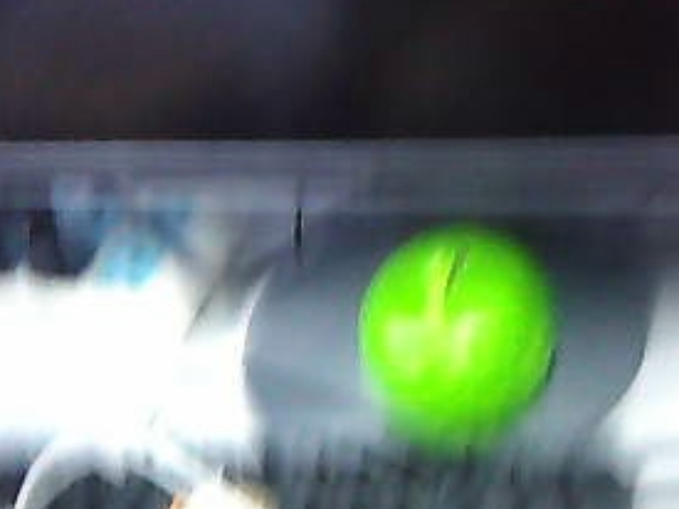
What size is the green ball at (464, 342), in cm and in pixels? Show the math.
Real span ≈ 8.9 cm
Edges: (410, 240), (508, 423)
Span in pixels = √((508 − 410)² + (423 − 240)²) = 208 px
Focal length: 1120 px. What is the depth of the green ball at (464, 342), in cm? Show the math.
Depth = focal length × real span ÷ span in pixels = 1120 × 8.9 ÷ 208 = 47.9 cm
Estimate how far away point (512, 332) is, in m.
0.438
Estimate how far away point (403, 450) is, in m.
0.445
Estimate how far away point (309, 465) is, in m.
0.457
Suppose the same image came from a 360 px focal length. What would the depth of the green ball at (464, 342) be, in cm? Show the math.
Depth = focal length × real span ÷ span in pixels = 360 × 8.9 ÷ 208 = 15.4 cm
